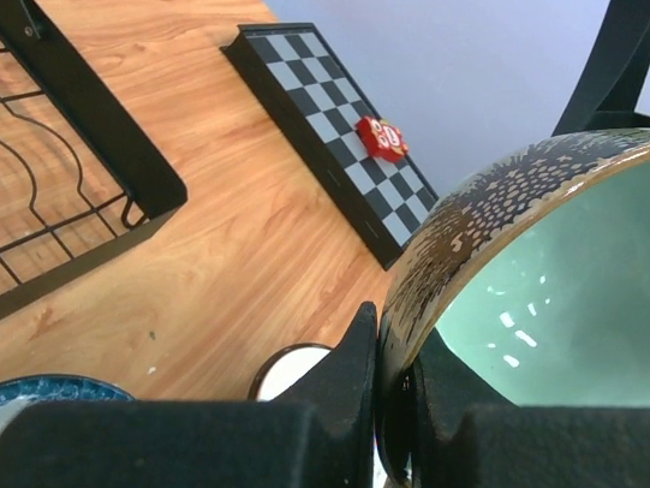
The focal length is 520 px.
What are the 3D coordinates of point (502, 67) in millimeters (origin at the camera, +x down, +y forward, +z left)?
(-234, 665, -236)

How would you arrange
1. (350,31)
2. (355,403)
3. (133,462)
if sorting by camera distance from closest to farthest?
1. (133,462)
2. (355,403)
3. (350,31)

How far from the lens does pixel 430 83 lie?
2.349 feet

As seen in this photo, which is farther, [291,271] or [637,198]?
[291,271]

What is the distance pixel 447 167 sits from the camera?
759 millimetres

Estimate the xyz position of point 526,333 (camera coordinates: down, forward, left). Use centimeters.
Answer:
(2.9, 15.8, -6.4)

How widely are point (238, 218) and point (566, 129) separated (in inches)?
13.95

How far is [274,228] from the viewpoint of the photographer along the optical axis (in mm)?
521

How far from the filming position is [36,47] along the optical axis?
15.33 inches

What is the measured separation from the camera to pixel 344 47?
74.6cm

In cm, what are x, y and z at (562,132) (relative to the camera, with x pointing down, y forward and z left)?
(-4.2, 18.8, -9.1)

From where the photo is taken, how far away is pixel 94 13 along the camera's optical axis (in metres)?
0.505

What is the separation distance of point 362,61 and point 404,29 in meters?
0.076

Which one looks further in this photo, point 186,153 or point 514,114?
point 514,114

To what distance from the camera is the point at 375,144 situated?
63.6 centimetres

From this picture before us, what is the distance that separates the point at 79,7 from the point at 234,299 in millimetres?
299

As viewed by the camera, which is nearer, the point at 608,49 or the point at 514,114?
the point at 608,49

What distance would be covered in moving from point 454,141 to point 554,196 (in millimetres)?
680

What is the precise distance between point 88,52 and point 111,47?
25 millimetres

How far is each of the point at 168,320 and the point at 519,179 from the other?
0.342 m

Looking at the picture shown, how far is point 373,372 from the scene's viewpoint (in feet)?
0.335

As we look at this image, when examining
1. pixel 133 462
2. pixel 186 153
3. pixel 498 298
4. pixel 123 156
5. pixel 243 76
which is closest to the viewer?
pixel 133 462

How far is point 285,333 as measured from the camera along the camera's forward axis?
466mm
